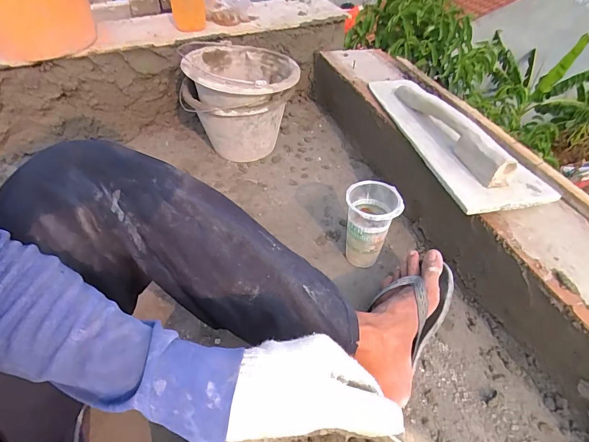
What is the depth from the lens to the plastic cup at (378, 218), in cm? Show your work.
Edges: (369, 179), (369, 267)
Real size parallel to the image plane ≈ 16.2 cm
Apparent size = 267 − 179 = 88 px
Focal length ≈ 370 px
Depth = focal length × real size / apparent size = 370 × 16.2 / 88 = 68.1 cm
